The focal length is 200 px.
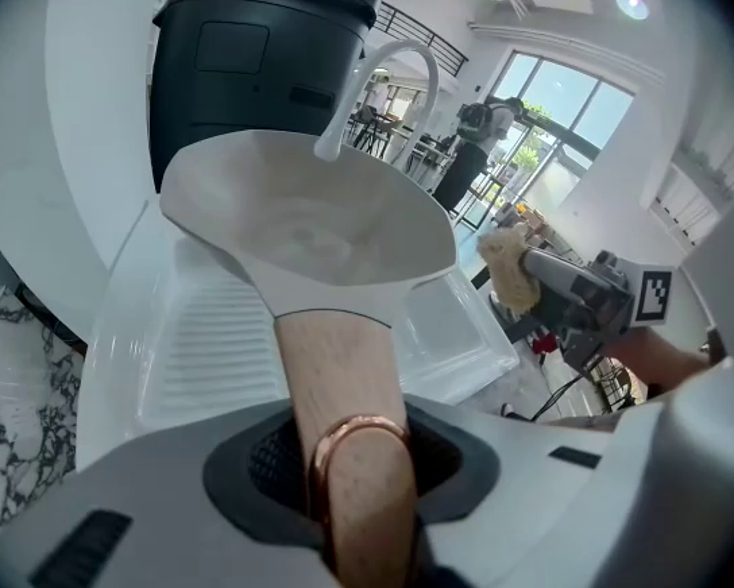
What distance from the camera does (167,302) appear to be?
8.84 inches

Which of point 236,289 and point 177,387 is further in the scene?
point 236,289

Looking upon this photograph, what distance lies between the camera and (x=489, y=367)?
35.7 centimetres

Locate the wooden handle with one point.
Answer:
(340, 395)

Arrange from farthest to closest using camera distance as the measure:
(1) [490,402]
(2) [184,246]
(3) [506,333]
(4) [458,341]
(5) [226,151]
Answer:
(1) [490,402], (3) [506,333], (4) [458,341], (2) [184,246], (5) [226,151]

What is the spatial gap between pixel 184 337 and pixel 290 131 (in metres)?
0.561

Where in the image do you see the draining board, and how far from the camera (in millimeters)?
[209,336], 224 millimeters

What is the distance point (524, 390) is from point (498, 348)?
1.876 m

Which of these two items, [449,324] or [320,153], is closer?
[320,153]

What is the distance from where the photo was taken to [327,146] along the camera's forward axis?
0.189m

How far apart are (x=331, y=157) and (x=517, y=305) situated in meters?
0.261

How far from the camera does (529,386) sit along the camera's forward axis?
5.433 feet

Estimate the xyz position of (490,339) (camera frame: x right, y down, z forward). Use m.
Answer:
(0.276, 0.100, 0.416)

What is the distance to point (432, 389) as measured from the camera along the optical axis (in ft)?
0.981

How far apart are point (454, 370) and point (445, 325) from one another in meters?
0.103

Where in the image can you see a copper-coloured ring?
[358, 421]

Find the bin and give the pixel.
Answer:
(255, 61)

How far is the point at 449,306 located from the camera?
450mm

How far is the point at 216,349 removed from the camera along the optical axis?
0.217 m

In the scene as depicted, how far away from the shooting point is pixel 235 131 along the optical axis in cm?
37.5

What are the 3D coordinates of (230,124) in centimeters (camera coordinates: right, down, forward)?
(-33.3, -42.7, 35.5)
